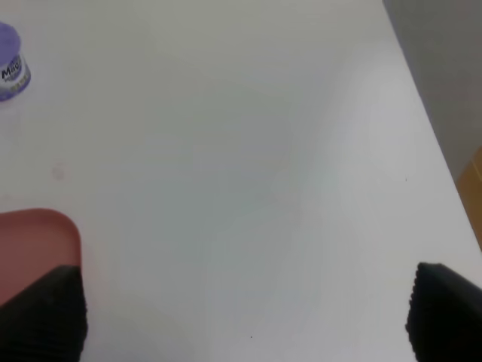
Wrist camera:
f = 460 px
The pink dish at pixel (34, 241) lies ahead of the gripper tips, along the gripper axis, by 249 mm.
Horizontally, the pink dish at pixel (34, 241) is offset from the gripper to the left.
